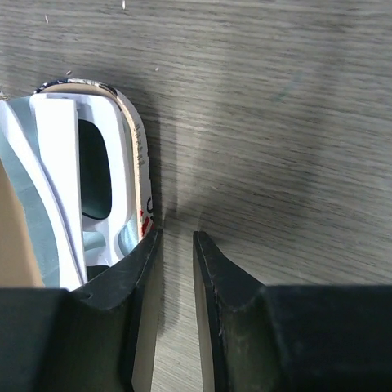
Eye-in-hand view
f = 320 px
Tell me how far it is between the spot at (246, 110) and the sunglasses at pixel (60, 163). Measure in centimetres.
7 centimeters
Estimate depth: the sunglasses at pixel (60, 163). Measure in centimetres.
12 centimeters
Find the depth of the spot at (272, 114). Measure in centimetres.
12 centimeters
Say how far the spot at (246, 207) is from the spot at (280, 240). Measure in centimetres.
2 centimeters
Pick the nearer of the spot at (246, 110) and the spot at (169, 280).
the spot at (246, 110)
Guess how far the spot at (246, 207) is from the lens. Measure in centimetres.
14 centimeters
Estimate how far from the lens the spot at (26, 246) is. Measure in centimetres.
15 centimeters
